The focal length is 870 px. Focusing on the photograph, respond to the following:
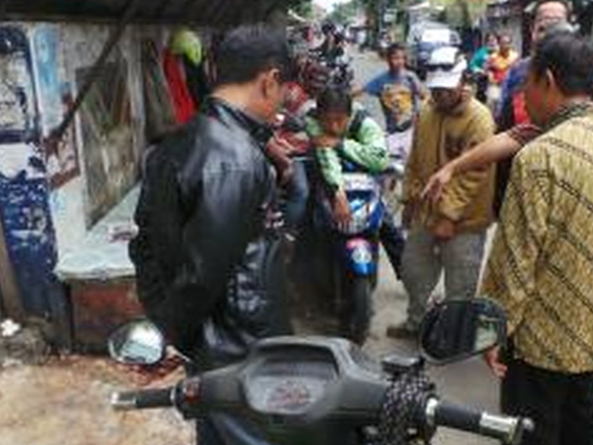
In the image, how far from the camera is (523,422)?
1.51 meters

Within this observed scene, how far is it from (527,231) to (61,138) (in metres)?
3.21

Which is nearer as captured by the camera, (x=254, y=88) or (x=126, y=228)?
(x=254, y=88)

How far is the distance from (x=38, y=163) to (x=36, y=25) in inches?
31.5

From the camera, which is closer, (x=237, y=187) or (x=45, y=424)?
(x=237, y=187)

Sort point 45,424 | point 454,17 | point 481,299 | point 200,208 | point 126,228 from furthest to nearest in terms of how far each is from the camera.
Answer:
point 454,17 > point 126,228 > point 45,424 > point 200,208 > point 481,299

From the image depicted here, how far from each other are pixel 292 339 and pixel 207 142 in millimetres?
907

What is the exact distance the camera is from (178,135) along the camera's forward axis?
8.24ft

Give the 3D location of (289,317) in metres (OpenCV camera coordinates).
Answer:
(-0.02, 0.30, 2.78)

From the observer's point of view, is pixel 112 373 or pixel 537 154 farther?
pixel 112 373

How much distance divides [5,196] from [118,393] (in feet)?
10.4

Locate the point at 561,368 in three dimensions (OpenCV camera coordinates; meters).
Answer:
(0.86, 0.47, 2.81)

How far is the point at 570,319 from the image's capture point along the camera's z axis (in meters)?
2.76

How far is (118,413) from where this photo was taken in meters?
4.39

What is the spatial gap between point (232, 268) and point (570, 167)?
1058 millimetres

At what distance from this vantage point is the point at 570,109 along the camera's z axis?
109 inches

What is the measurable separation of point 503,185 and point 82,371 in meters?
2.48

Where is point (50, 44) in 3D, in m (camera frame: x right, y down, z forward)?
(-1.41, -1.02, 5.05)

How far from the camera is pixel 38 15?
16.9ft

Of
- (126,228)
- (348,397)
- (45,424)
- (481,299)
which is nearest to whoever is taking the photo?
(348,397)

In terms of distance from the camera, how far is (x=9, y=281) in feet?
16.1

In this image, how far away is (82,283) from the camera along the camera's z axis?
16.1 ft

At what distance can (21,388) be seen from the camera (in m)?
4.65
